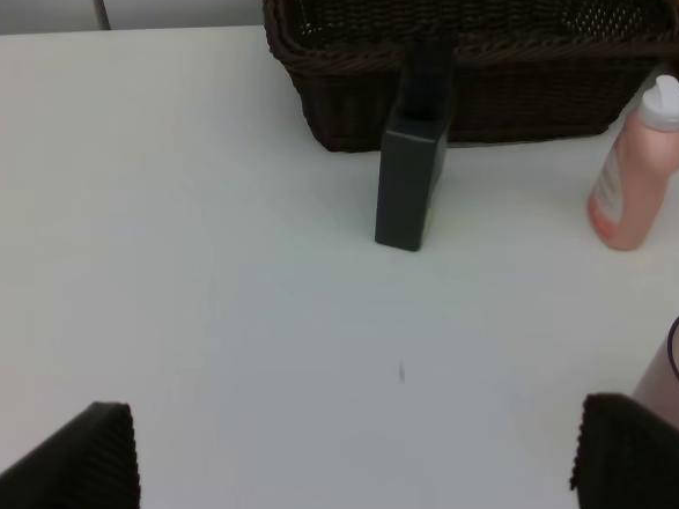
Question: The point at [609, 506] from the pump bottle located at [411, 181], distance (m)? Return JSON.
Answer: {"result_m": 0.34}

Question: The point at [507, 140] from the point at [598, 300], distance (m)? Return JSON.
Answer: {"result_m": 0.16}

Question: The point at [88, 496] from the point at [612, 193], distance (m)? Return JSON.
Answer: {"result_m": 0.44}

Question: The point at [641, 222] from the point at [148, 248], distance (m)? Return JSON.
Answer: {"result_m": 0.33}

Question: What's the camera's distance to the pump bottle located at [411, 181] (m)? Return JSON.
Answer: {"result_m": 0.43}

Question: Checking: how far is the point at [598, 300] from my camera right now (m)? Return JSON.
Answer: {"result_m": 0.46}

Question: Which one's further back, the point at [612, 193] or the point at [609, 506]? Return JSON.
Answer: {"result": "point at [612, 193]"}

